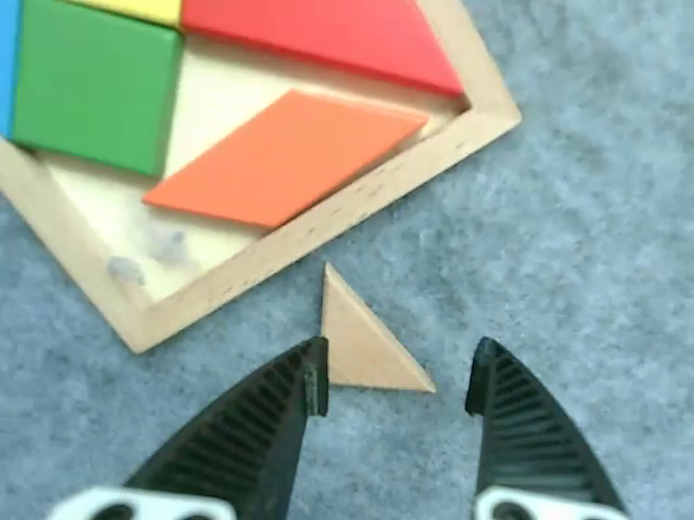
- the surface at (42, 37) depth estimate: 112 mm
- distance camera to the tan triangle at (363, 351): 140 mm
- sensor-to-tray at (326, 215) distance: 126 mm
